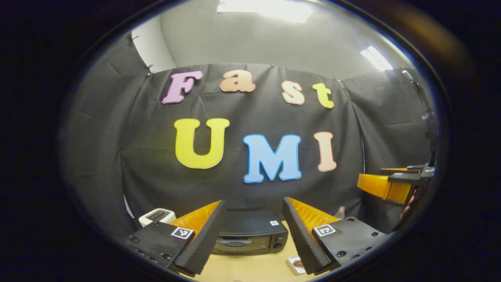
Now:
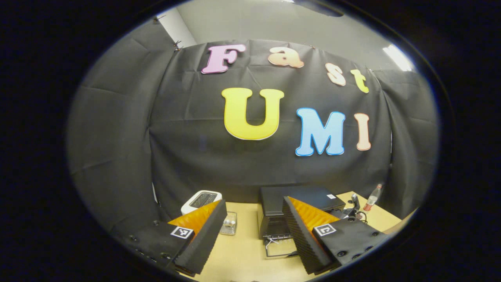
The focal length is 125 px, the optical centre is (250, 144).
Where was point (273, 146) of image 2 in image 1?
[222, 173]
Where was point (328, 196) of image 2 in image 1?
[271, 222]
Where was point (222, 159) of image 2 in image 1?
[175, 184]
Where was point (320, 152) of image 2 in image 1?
[271, 178]
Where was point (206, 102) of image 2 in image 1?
[162, 131]
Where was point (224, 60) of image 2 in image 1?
[182, 89]
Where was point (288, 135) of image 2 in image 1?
[236, 163]
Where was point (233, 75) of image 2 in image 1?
[187, 105]
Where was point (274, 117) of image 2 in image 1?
[218, 147]
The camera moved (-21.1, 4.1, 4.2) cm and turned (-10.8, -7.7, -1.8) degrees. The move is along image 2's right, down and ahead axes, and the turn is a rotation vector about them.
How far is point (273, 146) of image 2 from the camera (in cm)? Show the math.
In image 1: (222, 173)
Lens distortion: too large to triangulate
Depth by eye ≈ 67.4 cm
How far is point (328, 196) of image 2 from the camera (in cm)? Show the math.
In image 1: (271, 222)
Lens distortion: too large to triangulate
Depth by eye ≈ 43.2 cm
